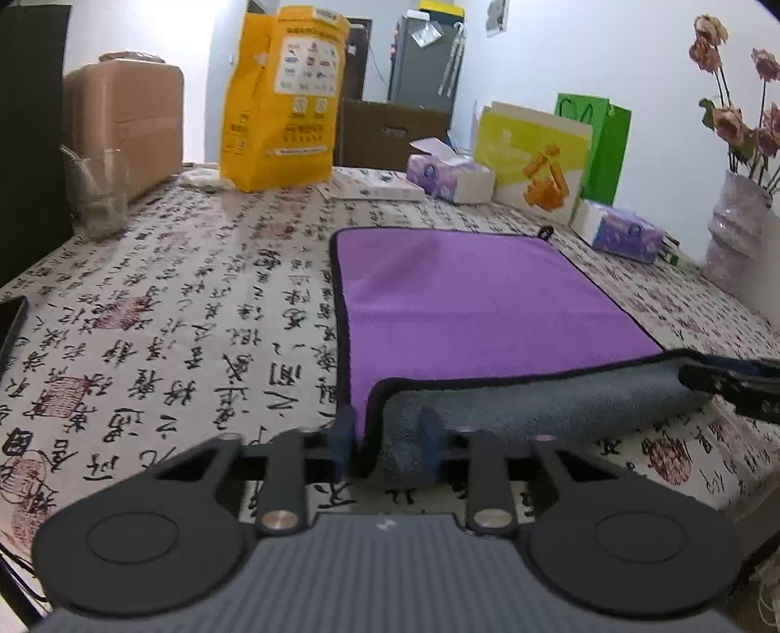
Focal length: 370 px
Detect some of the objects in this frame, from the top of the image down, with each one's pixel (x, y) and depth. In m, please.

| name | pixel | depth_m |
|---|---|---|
| gray metal cabinet | [418, 73] | 2.603 |
| yellow bag | [282, 99] | 0.449 |
| green paper bag | [610, 123] | 0.536 |
| brown cardboard box | [372, 135] | 1.210 |
| yellow green box | [538, 159] | 0.569 |
| purple tissue box | [462, 180] | 0.558 |
| glass cup | [98, 186] | 0.314 |
| purple tissue box | [613, 230] | 0.479 |

